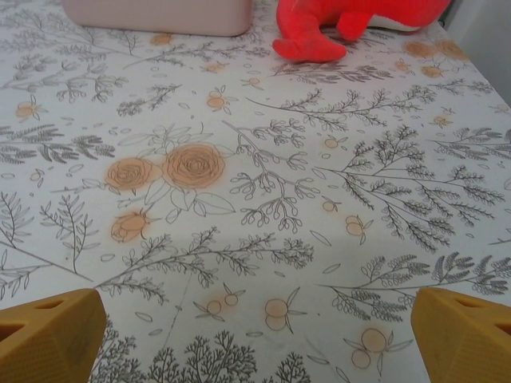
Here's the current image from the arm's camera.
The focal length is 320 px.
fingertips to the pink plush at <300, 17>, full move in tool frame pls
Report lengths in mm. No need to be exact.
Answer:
The pink plush at <300, 17> is 37 millimeters to the right, 86 millimeters up and 235 millimeters forward.
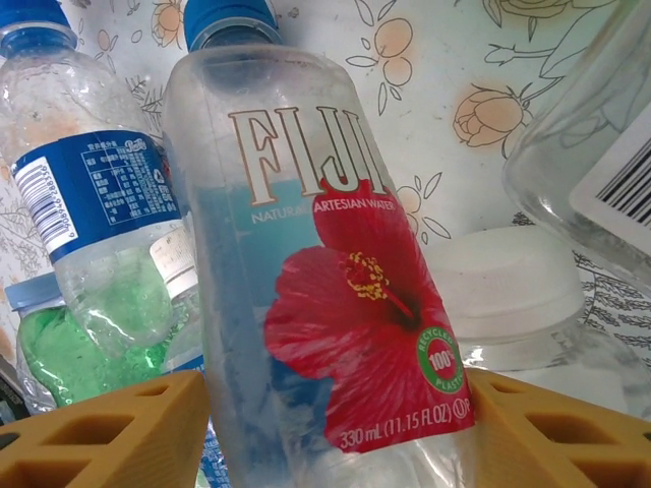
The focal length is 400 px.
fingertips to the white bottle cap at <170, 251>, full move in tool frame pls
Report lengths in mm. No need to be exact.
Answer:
The white bottle cap at <170, 251> is 55 millimeters to the left, 7 millimeters up and 56 millimeters forward.
